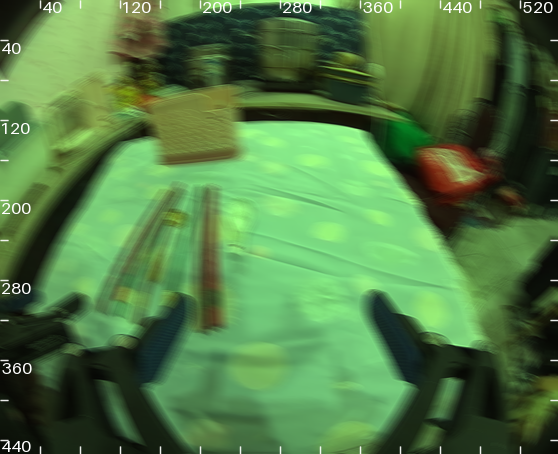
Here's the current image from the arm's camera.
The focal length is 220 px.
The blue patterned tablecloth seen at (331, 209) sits 30.4 centimetres from the camera.
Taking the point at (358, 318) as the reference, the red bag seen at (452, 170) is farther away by 50.8 centimetres.
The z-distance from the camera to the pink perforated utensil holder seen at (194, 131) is 35.7 centimetres.
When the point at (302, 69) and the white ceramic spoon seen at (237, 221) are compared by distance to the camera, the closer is the white ceramic spoon seen at (237, 221).
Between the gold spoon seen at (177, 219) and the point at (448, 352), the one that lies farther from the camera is the gold spoon seen at (177, 219).
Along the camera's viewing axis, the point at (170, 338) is 8.3 centimetres out.
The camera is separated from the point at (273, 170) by 37.5 centimetres.
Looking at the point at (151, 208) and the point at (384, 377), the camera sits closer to the point at (384, 377).
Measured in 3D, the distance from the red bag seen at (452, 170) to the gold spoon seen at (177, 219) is 104.2 centimetres.
